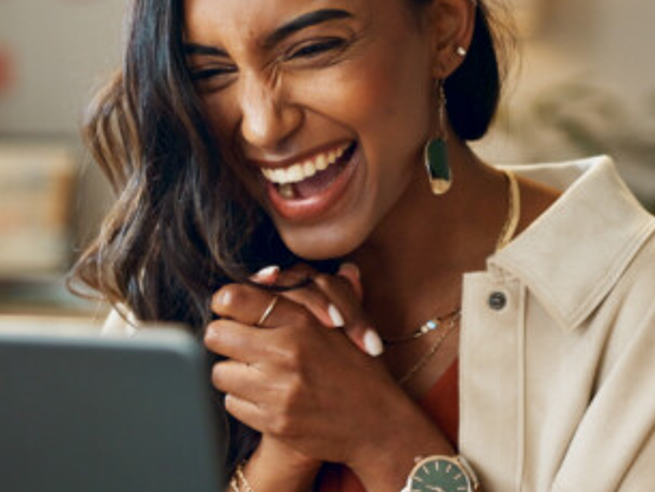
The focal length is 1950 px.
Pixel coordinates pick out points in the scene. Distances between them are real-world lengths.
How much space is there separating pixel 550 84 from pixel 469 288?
233 centimetres

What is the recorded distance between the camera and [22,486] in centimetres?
66

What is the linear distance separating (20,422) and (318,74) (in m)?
0.57

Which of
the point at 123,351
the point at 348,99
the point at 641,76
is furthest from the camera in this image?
the point at 641,76

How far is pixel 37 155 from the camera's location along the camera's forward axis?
12.0 feet

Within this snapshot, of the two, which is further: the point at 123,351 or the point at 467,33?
the point at 467,33

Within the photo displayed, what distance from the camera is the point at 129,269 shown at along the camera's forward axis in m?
1.32

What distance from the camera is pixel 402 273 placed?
4.43 ft

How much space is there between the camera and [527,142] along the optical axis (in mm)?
3474

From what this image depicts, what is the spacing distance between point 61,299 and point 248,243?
2.13 metres

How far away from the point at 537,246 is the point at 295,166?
0.17 meters

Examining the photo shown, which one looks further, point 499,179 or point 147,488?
point 499,179

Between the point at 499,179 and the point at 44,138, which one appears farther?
the point at 44,138

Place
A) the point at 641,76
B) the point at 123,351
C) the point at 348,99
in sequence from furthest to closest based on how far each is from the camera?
the point at 641,76, the point at 348,99, the point at 123,351

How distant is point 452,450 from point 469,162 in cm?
22

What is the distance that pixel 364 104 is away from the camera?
3.95 ft

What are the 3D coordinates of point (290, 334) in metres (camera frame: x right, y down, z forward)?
(-0.02, 0.05, 1.21)

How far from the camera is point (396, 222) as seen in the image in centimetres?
134

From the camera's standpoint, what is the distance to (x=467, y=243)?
134cm

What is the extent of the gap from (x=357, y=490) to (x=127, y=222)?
24 centimetres

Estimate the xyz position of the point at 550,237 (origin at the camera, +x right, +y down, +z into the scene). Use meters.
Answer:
(0.14, -0.01, 1.27)

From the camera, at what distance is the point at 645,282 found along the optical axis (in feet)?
4.06

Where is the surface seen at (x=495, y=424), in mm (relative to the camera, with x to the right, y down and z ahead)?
(105, 113, 1248)
